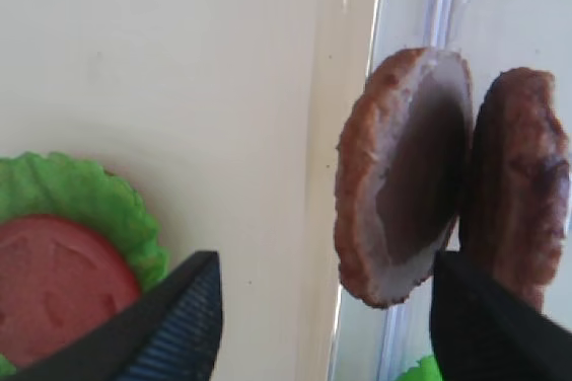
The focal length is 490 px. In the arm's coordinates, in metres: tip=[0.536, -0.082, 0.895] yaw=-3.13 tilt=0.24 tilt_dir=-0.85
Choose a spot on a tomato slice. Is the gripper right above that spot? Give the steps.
Tomato slice: at (66, 281)
Going straight down, the gripper lands at: (340, 246)
Error right in the picture ≈ -0.129 m
Error up in the picture ≈ -0.040 m
Picture right, in the arm's axes = (cos(yaw), sin(yaw)) = (cos(-3.13), sin(-3.13)) = (-1.000, -0.012)
Picture up, in the arm's axes = (-sin(yaw), cos(yaw)) = (0.012, -1.000)
Move = error right × picture right + error up × picture up = -0.129 × (-1.000, -0.012) + (-0.040) × (0.012, -1.000) = (0.129, 0.042) m
Target = tip + move = (0.536, -0.082) + (0.129, 0.042) = (0.665, -0.040) m
Distance to move = √(0.129² + 0.042²) = 0.136 m
Lined up (within 0.02 m)? 0.136 ≥ 0.02, so no
